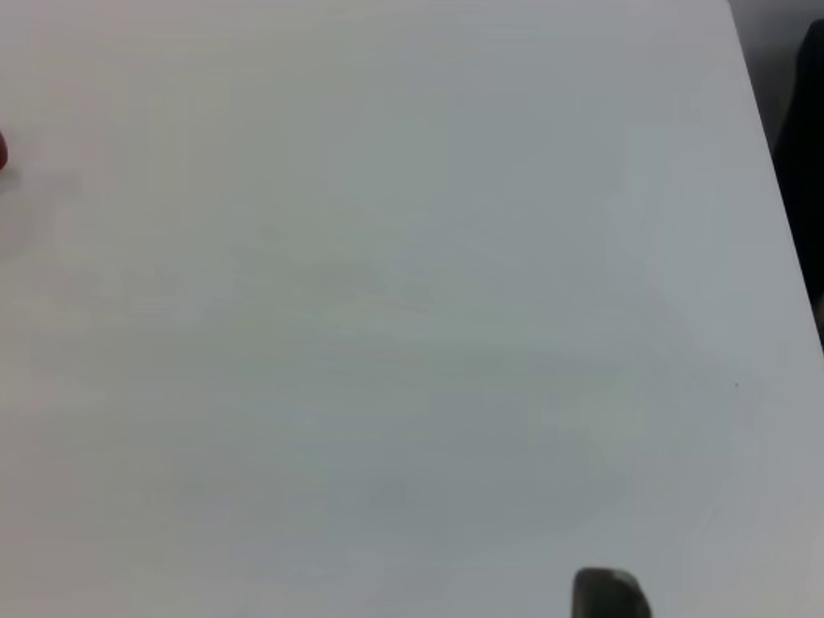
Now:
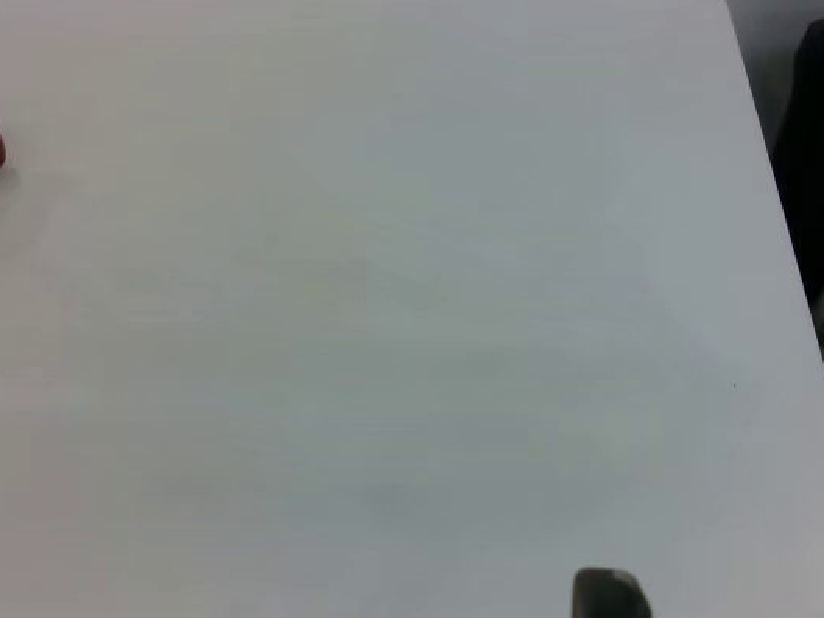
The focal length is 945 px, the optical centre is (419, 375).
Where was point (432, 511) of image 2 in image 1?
[433, 510]
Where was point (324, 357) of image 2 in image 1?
[325, 356]
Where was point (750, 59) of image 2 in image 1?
[751, 59]
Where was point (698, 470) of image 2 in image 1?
[699, 470]
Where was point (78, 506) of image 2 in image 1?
[79, 506]
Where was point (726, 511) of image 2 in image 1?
[727, 510]
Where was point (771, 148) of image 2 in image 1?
[773, 148]
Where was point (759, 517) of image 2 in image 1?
[760, 517]
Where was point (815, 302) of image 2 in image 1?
[817, 301]
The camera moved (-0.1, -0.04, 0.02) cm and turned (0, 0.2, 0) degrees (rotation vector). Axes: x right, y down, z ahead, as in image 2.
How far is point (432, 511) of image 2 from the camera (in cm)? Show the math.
In image 1: (433, 510)
Lens distortion: small
Without the rotation = (433, 510) rotated by (0, -0.2, 0) degrees = (430, 510)
Shift in x = 430 − 432 = -2 px, too small to triangulate
Depth by eye ≈ 47.3 cm
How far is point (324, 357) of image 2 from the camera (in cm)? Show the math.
In image 1: (325, 356)
Lens distortion: small
Without the rotation = (325, 356) rotated by (0, -0.2, 0) degrees = (322, 356)
Shift in x = 322 − 324 = -2 px, too small to triangulate
Depth by eye ≈ 51.5 cm
